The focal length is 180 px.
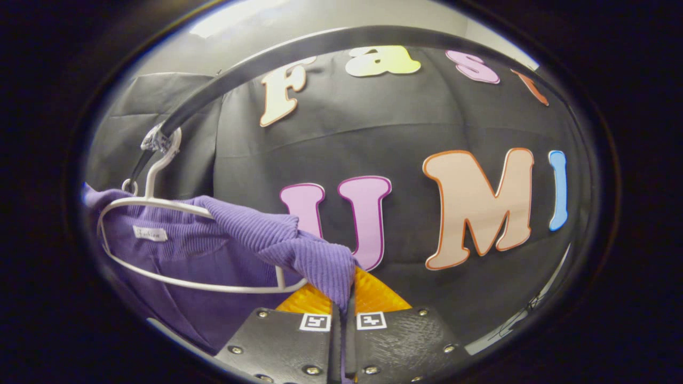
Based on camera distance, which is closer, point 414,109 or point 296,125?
point 414,109

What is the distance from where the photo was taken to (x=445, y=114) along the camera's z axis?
32.4cm

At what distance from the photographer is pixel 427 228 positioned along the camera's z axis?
1.182ft

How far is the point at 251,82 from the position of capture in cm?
57.1

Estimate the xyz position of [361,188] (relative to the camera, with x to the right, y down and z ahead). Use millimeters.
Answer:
(46, -21, 407)

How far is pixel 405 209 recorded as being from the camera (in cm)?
37.7

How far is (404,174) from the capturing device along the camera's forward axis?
0.37m

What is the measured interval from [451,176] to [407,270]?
0.944 ft

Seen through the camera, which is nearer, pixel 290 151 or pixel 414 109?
pixel 414 109

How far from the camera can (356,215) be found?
41.9cm

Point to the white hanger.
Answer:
(159,202)

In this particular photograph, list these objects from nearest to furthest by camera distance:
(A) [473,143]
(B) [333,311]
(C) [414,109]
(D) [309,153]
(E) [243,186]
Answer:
(B) [333,311], (A) [473,143], (C) [414,109], (D) [309,153], (E) [243,186]

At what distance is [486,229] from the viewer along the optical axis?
296 millimetres

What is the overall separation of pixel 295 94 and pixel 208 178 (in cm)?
48.6

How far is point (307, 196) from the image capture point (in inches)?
18.36

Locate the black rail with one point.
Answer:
(298, 54)

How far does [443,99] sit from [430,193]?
11.69 inches

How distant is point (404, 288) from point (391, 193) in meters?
0.30

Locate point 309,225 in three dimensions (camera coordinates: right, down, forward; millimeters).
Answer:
(-96, 97, 479)
